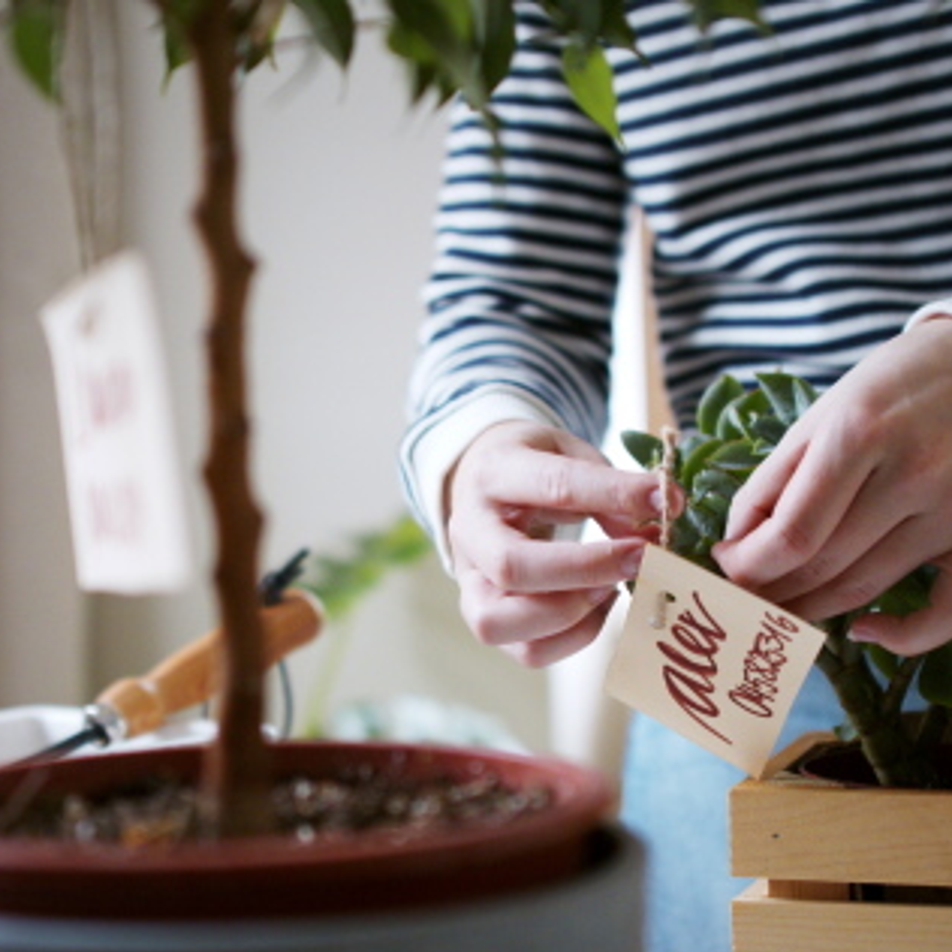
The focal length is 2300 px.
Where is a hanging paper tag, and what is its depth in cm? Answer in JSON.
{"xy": [119, 432], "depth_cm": 63.6}
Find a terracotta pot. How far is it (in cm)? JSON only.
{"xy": [227, 863], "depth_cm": 53.9}
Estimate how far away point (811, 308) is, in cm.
111.3
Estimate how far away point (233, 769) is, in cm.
58.8
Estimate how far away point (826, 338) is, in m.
1.110
